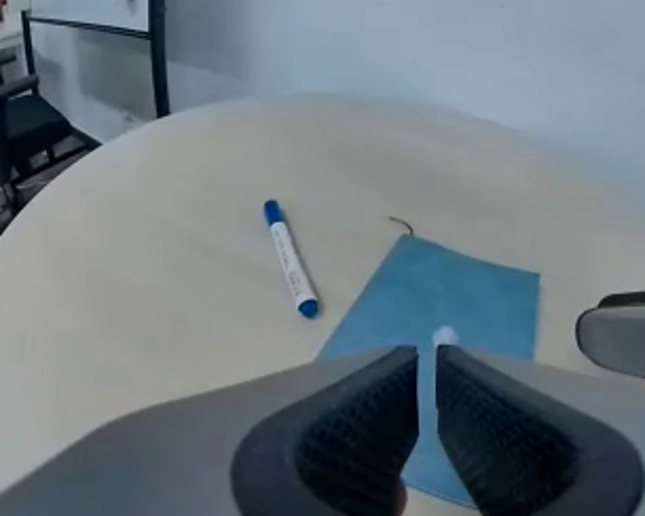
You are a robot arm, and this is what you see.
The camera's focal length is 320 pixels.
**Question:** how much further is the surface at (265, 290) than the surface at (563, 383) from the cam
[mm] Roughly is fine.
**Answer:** 232 mm

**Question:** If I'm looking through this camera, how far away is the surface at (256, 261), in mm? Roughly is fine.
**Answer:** 323 mm

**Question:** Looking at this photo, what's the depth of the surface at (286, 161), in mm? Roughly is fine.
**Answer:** 463 mm

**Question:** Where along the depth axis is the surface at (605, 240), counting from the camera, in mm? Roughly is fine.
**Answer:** 346 mm

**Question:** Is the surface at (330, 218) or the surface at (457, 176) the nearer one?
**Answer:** the surface at (330, 218)

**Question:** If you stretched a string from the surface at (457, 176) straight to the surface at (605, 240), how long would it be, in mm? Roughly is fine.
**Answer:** 254 mm

